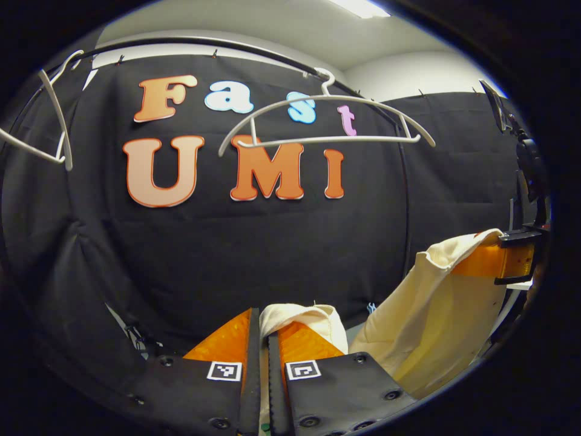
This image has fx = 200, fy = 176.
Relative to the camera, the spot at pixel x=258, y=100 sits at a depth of 71.0 cm.
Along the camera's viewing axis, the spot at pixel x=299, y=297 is 88.3 cm out.
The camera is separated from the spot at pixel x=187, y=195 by 61.9 cm.
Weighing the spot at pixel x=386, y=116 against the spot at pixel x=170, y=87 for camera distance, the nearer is the spot at pixel x=170, y=87.
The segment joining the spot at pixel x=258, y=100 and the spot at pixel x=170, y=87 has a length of 40.7 cm.
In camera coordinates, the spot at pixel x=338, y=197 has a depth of 86.1 cm.
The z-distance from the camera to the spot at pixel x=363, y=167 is 88.5 cm.
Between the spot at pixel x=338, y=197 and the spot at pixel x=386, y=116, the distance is 58.7 cm.
